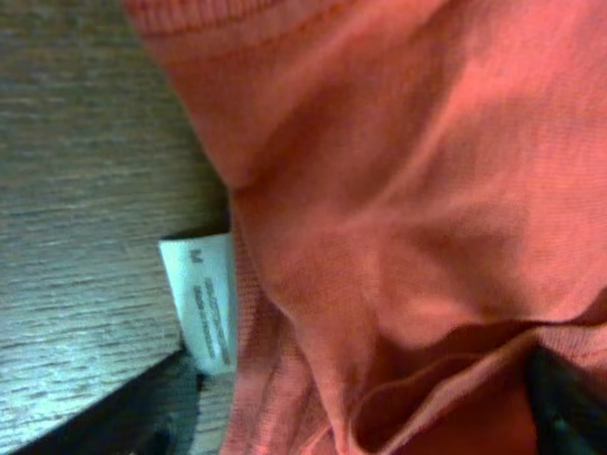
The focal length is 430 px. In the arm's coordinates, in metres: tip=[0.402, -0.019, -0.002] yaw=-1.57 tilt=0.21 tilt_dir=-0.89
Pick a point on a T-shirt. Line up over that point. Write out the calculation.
T-shirt: pixel (492, 147)
Going straight down, the gripper lands at: (360, 370)
Error right in the picture ≈ 0.021 m
Error up in the picture ≈ 0.051 m
Picture right, in the arm's axes = (cos(yaw), sin(yaw)) = (cos(-1.57), sin(-1.57)) = (0.001, -1.000)
Picture up, in the arm's axes = (-sin(yaw), cos(yaw)) = (1.000, 0.001)
Move = error right × picture right + error up × picture up = 0.021 × (0.001, -1.000) + 0.051 × (1.000, 0.001) = (0.051, -0.021) m
New position = tip + move = (0.402, -0.019) + (0.051, -0.021) = (0.453, -0.040) m
Length of the move = √(0.051² + (-0.021)²) = 0.055 m
Already lined up (within 0.02 m)? 0.055 ≥ 0.02, so no
